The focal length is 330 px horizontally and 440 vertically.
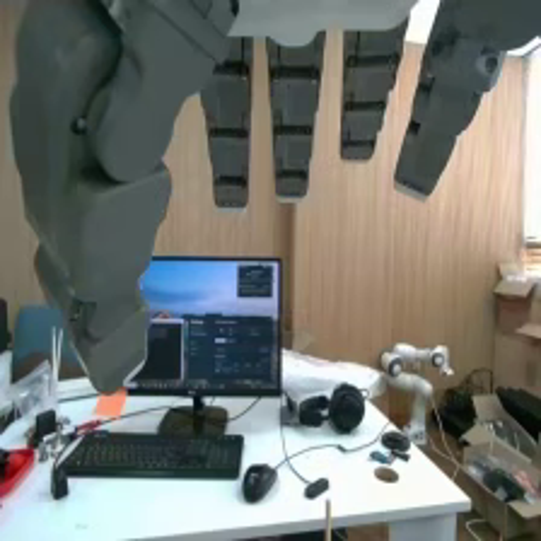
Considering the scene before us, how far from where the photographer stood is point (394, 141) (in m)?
2.722

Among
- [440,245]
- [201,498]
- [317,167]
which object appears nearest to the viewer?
[201,498]

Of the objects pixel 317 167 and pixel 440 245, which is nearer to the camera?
pixel 317 167

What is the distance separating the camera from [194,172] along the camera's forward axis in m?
2.697

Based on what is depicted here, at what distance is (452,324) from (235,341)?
2591 mm

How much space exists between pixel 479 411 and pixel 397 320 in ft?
2.573

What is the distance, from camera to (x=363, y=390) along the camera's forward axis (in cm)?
114.0

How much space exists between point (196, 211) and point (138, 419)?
1.810 meters

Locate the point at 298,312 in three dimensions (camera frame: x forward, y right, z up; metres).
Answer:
(2.589, 0.188, -0.253)

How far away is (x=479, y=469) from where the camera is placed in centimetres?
190.8

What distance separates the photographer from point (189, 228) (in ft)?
8.854

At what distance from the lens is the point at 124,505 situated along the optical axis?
705 millimetres

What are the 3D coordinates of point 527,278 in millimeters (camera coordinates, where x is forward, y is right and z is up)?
(2753, 2128, -59)

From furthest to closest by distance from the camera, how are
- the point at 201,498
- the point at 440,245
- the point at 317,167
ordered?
1. the point at 440,245
2. the point at 317,167
3. the point at 201,498

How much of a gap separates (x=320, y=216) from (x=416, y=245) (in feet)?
3.043

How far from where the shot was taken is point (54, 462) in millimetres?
833

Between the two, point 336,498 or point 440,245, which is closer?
point 336,498

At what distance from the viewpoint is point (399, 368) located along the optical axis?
2534mm

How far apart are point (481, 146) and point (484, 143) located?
31 mm

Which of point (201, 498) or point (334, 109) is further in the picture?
point (334, 109)

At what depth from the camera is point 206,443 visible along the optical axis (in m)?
0.911

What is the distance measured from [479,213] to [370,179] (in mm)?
1133

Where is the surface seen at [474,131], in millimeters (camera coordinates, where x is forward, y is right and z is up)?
(2976, 1818, 944)
